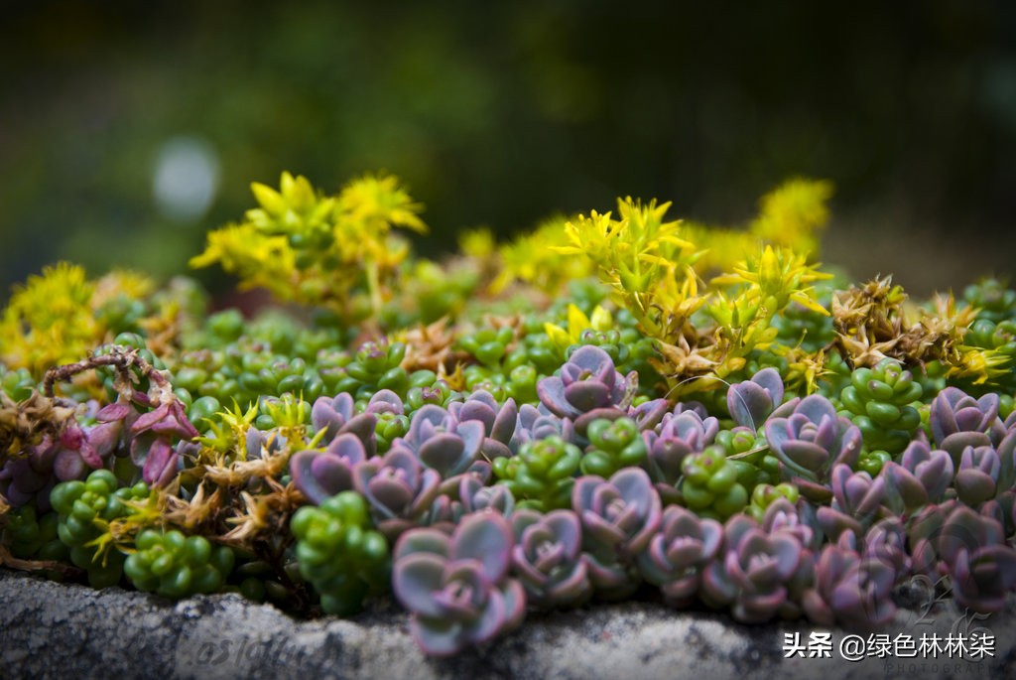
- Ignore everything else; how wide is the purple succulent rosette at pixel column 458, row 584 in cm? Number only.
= 2.5
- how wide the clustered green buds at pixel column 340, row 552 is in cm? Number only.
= 2.0
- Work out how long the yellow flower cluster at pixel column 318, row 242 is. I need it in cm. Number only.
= 6.1
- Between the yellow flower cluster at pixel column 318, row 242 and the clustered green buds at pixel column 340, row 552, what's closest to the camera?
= clustered green buds
